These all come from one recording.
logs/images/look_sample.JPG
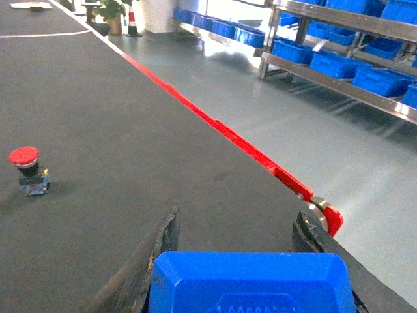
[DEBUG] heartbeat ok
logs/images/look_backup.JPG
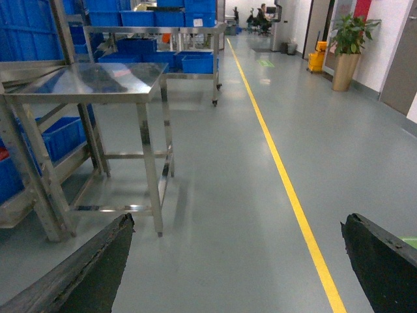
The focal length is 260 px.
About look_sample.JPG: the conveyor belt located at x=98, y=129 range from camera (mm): 630
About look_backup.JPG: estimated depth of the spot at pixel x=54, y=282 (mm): 65
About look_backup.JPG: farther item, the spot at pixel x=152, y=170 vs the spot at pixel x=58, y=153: spot at pixel x=58, y=153
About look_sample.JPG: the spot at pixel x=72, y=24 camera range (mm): 1380
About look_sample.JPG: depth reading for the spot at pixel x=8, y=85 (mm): 765
